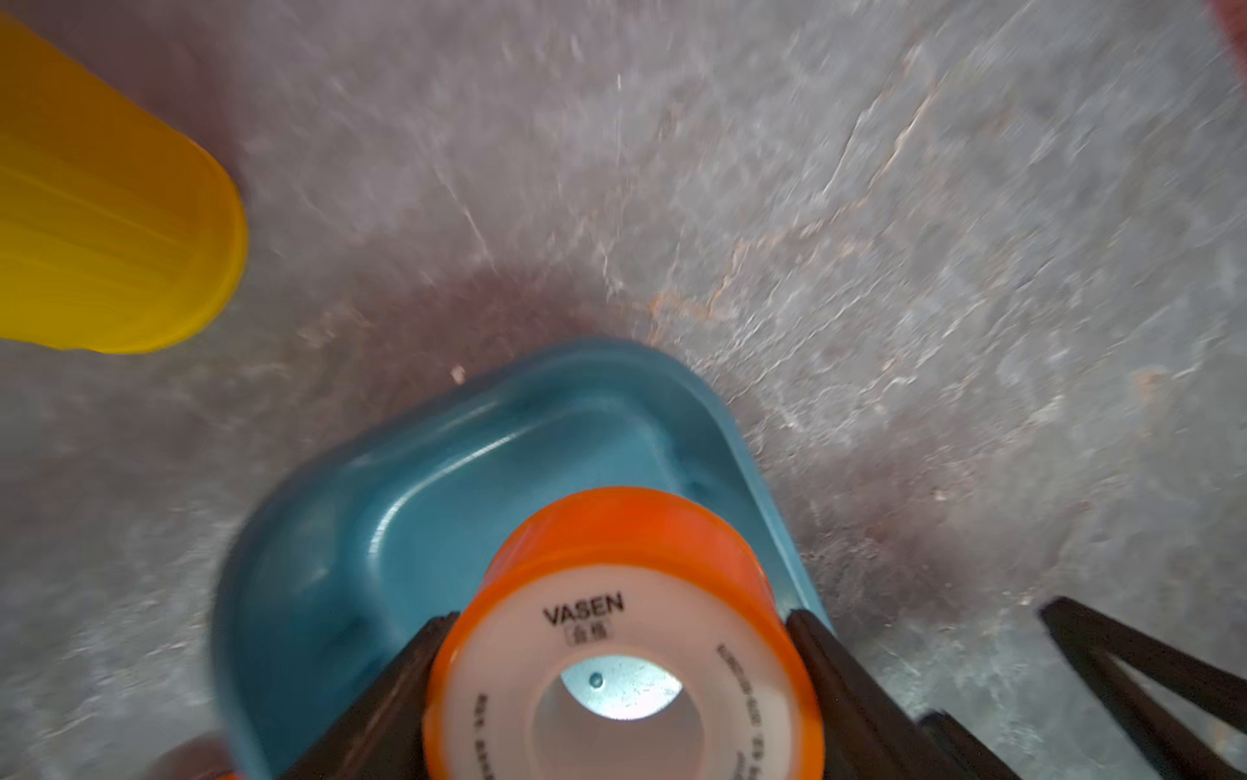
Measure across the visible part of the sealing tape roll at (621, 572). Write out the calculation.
Real span ≈ 5.4 cm
Edges: (449, 633), (786, 633)
Span in the image = 786 - 449 = 337 px
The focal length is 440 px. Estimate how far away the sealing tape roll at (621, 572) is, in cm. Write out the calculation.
Distance = focal length * real span / span in the image = 440 * 5.4 / 337 = 7.1 cm
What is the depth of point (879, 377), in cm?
21.3
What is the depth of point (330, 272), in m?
0.192
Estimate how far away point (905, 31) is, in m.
0.225
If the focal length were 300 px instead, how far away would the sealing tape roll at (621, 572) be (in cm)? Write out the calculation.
Distance = focal length * real span / span in the image = 300 * 5.4 / 337 = 4.8 cm
